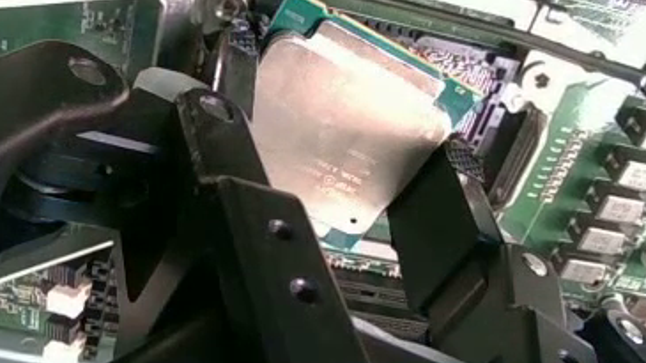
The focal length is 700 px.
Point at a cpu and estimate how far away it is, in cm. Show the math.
Pixel: (333, 137)
Edge pixels: (257, 77), (413, 174)
Apparent span = sqrt((413 - 257)^2 + (174 - 77)^2) = 184 px
Real span: about 4.0 cm
Depth = focal length * real span / apparent span = 700 * 4.0 / 184 = 15.2 cm
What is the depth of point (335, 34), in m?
0.139
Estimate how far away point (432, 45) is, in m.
0.151
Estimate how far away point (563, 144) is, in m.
0.167
